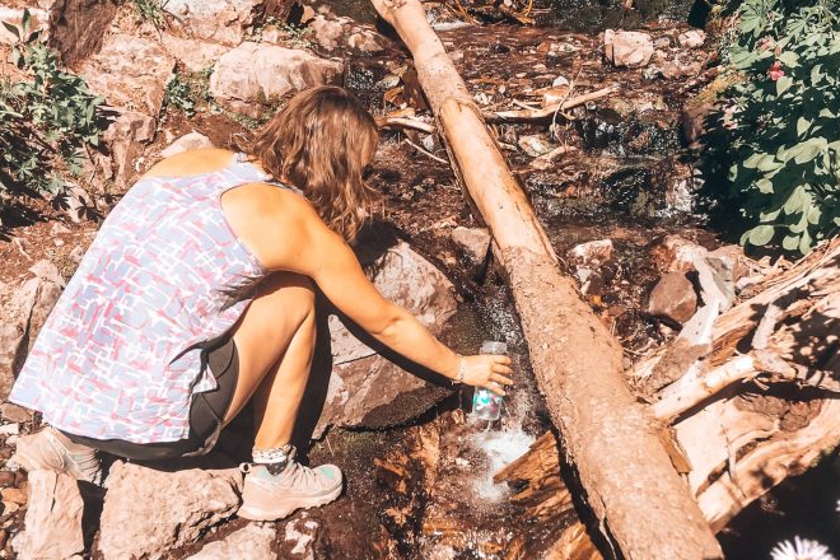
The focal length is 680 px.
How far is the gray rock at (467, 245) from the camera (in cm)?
455.5
